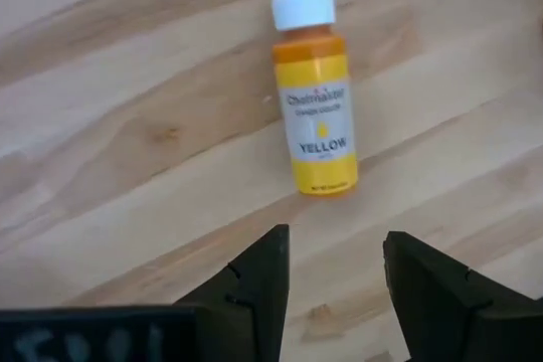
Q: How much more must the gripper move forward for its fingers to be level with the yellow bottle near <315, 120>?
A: ~2.0 in
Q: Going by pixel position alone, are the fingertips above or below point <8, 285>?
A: above
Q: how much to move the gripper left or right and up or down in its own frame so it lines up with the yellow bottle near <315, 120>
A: left by 0.3 in, up by 1.3 in
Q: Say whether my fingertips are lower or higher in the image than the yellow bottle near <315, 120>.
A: lower
